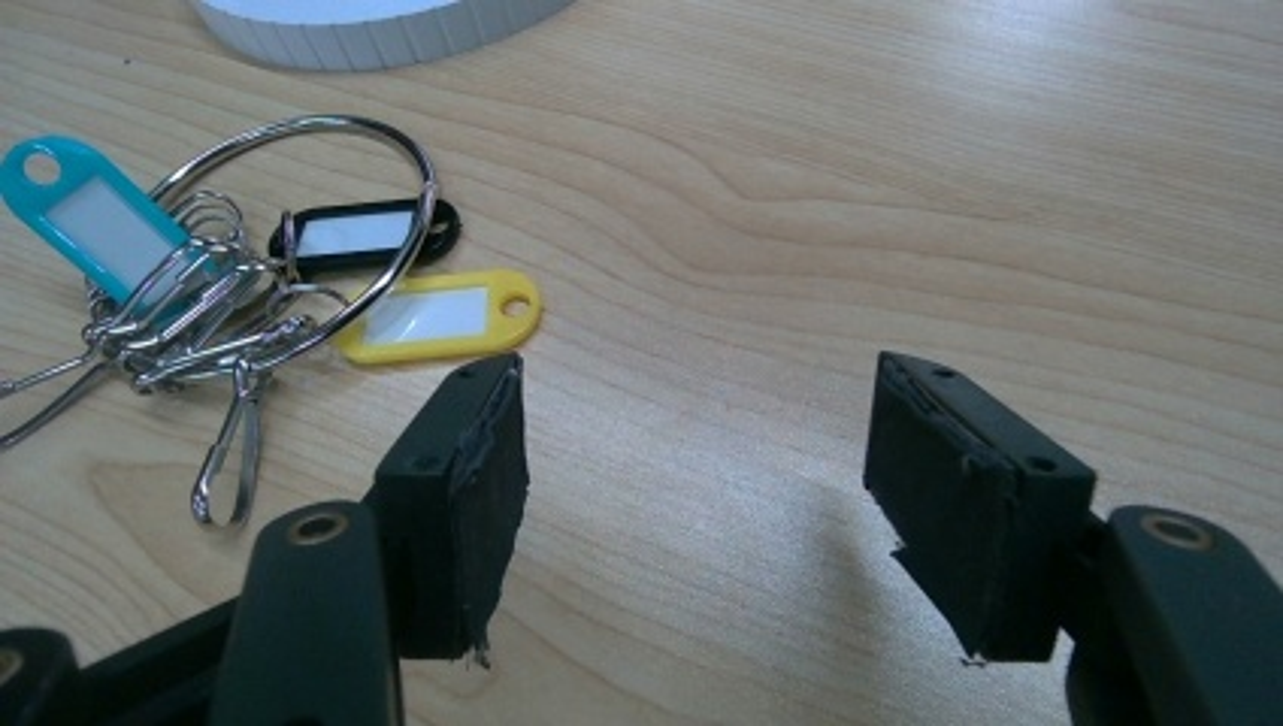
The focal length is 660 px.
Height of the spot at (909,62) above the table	0 mm
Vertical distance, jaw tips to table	22 mm
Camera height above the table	124 mm
